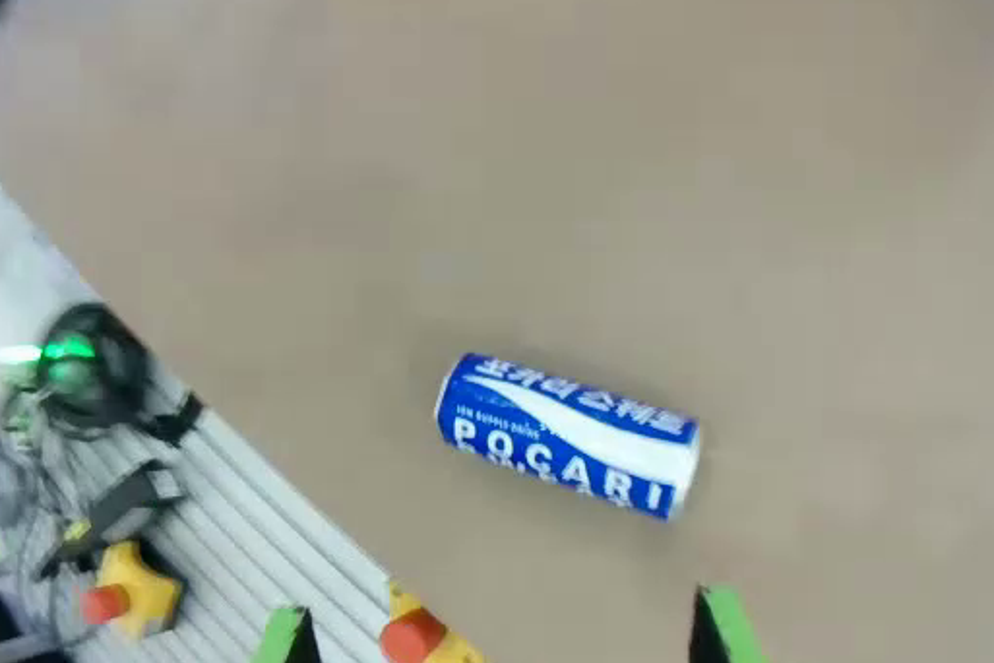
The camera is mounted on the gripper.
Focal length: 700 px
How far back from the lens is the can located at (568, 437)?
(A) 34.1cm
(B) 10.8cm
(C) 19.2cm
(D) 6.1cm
A
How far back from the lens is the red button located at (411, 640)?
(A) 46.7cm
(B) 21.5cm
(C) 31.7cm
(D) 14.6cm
A
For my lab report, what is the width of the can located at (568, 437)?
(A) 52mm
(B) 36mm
A
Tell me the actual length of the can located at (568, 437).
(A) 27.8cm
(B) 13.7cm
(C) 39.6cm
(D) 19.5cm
B
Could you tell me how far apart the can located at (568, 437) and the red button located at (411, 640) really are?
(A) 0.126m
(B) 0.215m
B
